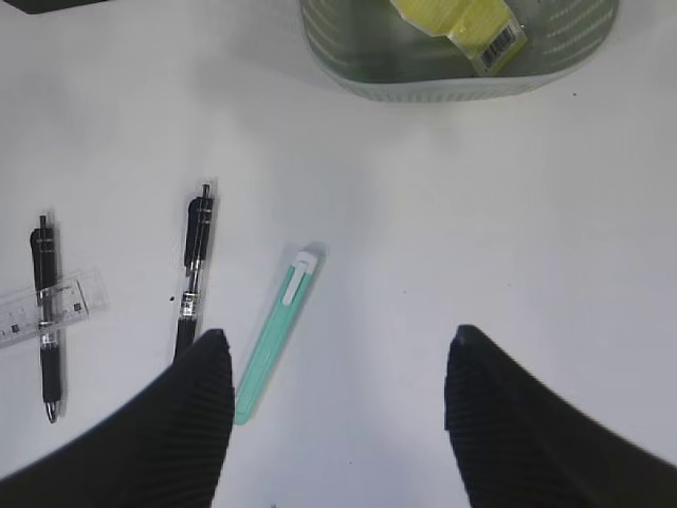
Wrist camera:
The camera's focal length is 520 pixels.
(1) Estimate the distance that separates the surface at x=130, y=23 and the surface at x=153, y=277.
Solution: 17.6 centimeters.
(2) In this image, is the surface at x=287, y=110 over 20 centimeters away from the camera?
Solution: Yes.
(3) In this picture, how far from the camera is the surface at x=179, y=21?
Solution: 35.7 centimeters.
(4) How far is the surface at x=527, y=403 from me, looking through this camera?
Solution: 8.4 centimeters.
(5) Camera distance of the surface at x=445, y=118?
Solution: 33.5 centimeters.
